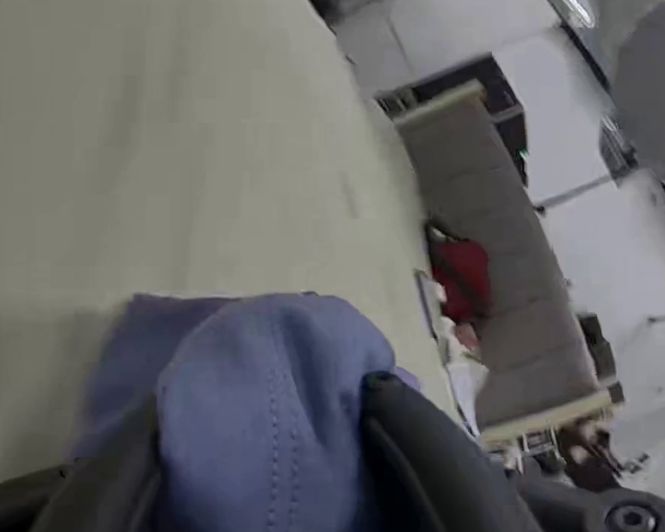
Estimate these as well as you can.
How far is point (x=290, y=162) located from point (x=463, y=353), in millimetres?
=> Around 775 mm, point to point.
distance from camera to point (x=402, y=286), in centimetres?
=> That's 81.1 cm.
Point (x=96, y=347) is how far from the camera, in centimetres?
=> I'd estimate 20.1 cm.
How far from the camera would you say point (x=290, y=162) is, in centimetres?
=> 49.0 cm or so.
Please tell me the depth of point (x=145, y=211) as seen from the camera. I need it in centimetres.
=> 25.8 cm from the camera.
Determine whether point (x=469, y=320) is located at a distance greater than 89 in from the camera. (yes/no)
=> No
